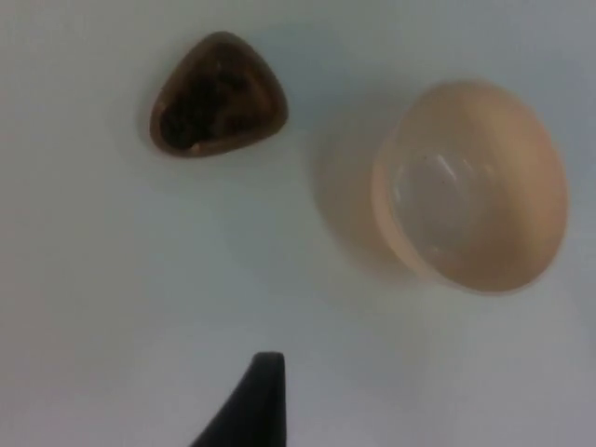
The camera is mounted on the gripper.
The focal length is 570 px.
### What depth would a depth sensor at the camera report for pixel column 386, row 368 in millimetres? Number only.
405

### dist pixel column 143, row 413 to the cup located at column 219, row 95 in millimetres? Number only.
204

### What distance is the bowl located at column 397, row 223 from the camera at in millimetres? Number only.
364

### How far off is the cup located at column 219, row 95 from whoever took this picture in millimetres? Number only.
374

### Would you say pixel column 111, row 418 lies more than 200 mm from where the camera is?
Yes.

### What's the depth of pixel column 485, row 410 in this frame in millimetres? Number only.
428

